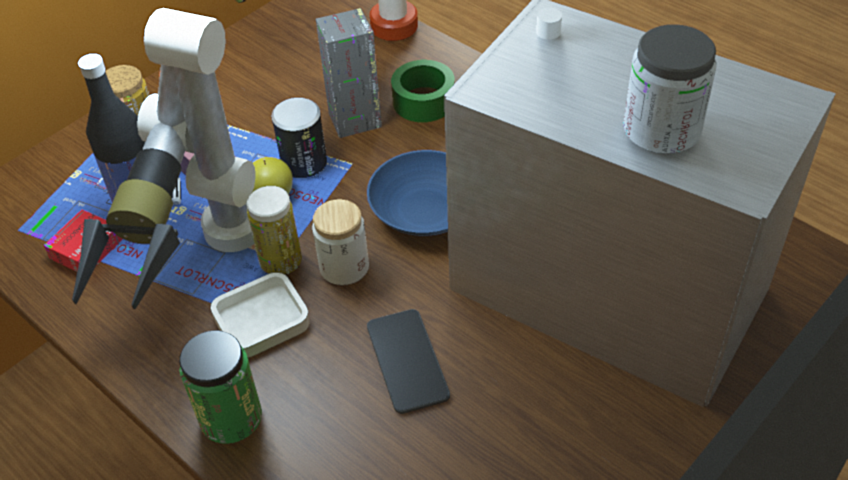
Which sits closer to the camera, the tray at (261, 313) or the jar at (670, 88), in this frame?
the jar
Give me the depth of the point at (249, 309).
1.44 m
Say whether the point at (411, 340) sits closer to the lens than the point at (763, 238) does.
no
